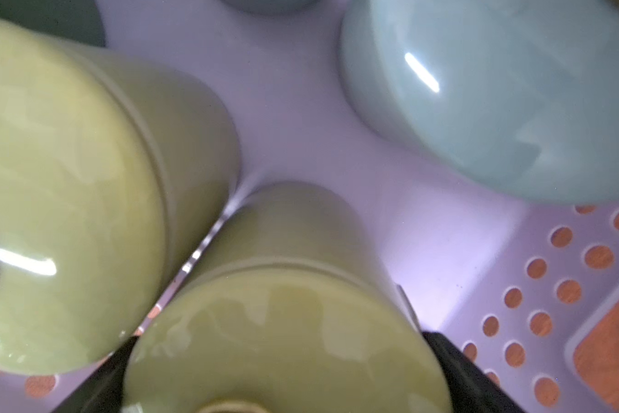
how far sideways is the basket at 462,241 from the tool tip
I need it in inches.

right: 3.2 inches

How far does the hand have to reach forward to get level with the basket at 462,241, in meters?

0.055 meters

